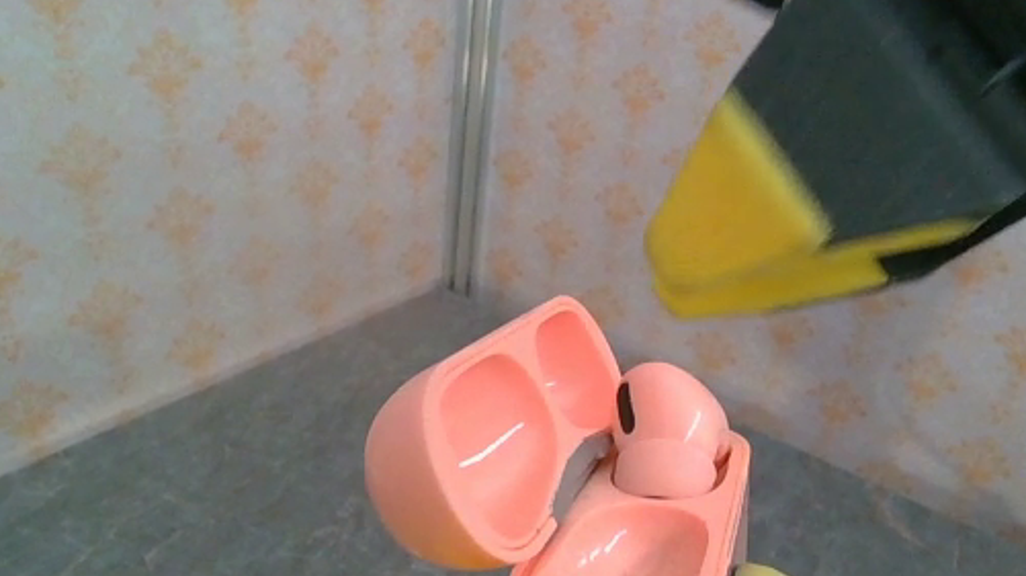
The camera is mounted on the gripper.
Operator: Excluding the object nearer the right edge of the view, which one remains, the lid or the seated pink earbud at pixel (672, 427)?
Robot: the lid
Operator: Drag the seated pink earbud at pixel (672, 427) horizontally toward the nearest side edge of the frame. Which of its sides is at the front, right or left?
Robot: right
